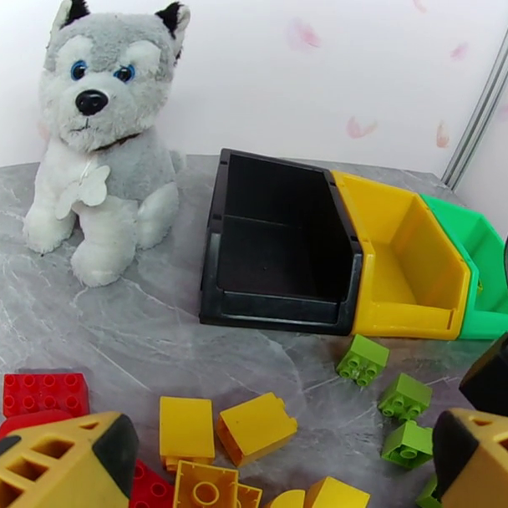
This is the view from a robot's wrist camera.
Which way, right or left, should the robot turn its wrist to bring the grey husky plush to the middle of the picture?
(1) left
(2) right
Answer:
1
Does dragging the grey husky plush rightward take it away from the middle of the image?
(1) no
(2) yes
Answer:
1
